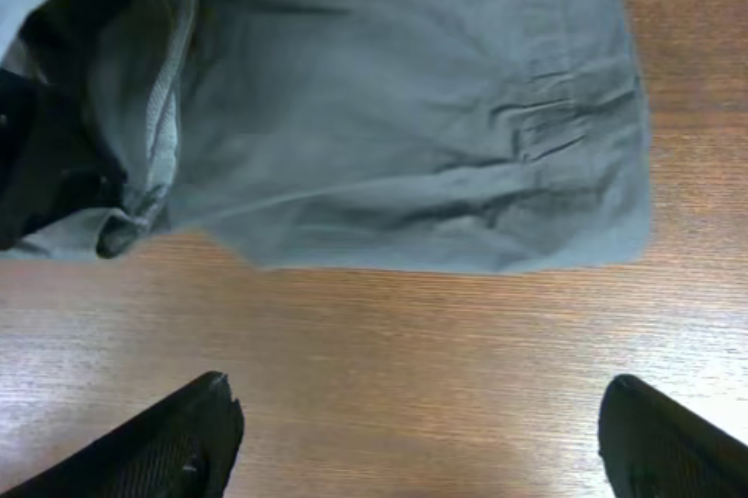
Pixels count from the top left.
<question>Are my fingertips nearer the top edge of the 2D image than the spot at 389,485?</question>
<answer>yes</answer>
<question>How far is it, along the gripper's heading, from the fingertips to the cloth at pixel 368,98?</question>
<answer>20.7 centimetres</answer>
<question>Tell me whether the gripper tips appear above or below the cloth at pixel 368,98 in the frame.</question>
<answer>below</answer>
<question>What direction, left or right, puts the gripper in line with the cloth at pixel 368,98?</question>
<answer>left</answer>
